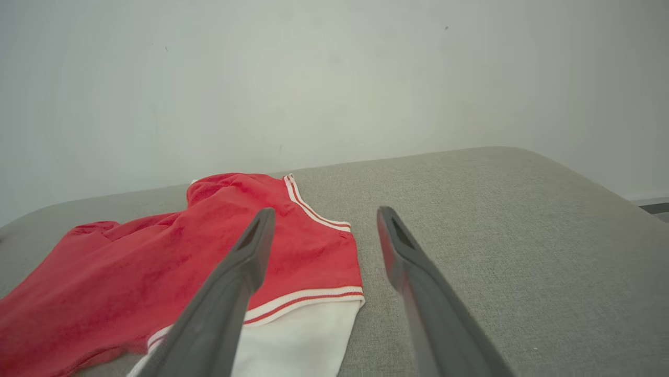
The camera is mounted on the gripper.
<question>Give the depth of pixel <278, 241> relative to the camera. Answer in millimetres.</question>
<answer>It's roughly 248 millimetres from the lens.</answer>
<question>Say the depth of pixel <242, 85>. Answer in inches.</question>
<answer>That's 21.5 inches.</answer>
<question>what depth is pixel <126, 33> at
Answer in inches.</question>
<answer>About 19.8 inches.</answer>
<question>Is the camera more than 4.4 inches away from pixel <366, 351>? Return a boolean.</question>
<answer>True</answer>
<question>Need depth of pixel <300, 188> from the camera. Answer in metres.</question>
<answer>Pixel <300, 188> sits about 0.382 metres away.</answer>
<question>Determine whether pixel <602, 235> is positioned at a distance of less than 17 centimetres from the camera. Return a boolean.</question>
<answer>False</answer>
